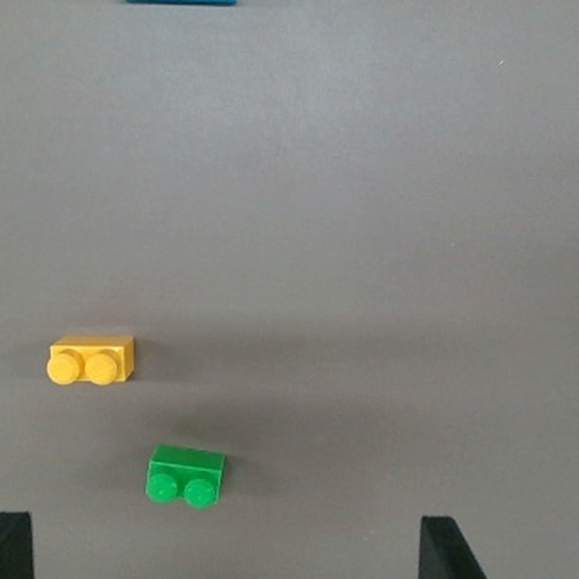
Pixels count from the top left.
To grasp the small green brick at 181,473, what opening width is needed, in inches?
2.5 in, roughly.
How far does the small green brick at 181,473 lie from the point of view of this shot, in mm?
555 mm from the camera.
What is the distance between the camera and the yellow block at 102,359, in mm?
I'd say 528 mm.
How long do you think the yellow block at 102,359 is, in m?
Roughly 0.068 m at its longest.
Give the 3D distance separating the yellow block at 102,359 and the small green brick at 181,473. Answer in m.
I'd say 0.119 m.
